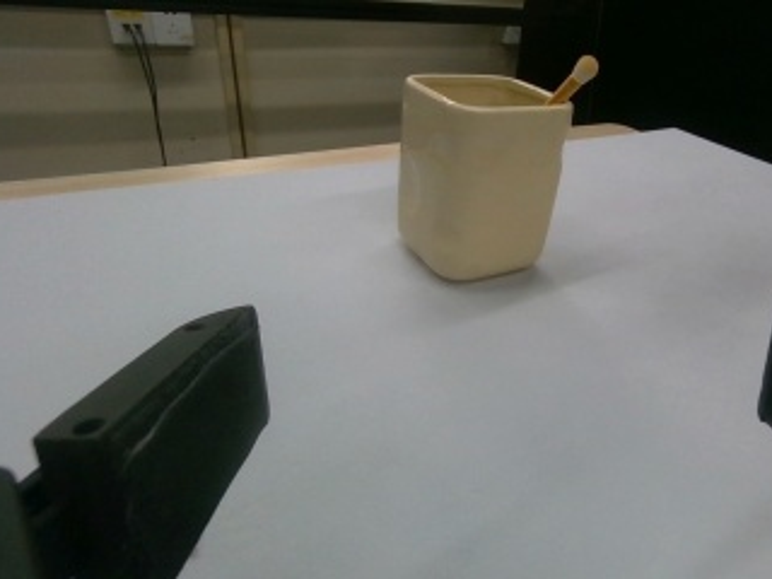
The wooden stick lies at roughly 29.1 cm from the camera.
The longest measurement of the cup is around 13.6 cm.
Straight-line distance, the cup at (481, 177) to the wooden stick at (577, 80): 7.8 cm.
